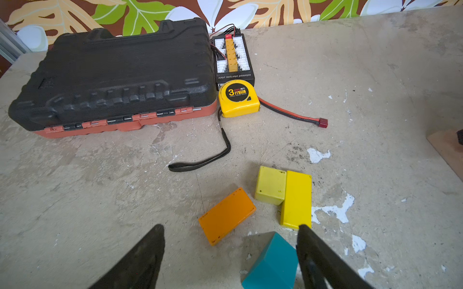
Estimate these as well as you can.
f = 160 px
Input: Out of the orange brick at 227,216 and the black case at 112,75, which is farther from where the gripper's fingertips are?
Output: black case
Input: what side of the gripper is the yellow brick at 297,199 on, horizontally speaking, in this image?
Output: right
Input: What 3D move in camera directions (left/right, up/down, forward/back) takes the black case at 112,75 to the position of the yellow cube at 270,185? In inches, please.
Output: right by 8.2, down by 5.2 and back by 2.2
